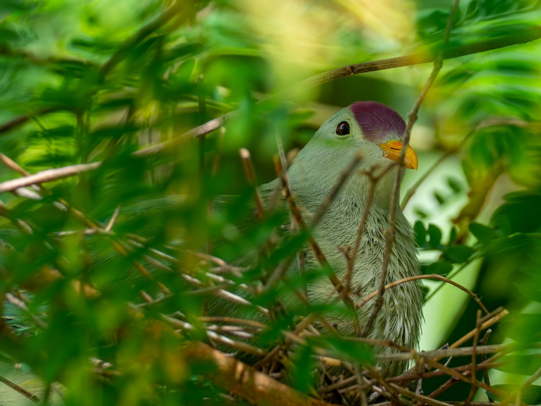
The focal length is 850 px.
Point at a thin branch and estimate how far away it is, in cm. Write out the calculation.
Position in the image: (449, 352)
Endpoints: (375, 357), (524, 347)
Size in the image = sqrt((524 - 375)^2 + (357 - 347)^2) = 149 px
True size ≈ 5.7 cm
Distance = focal length * true size / size in the image = 850 * 5.7 / 149 = 32.5 cm
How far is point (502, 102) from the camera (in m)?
0.47
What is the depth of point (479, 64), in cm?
46.5
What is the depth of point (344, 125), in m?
0.47
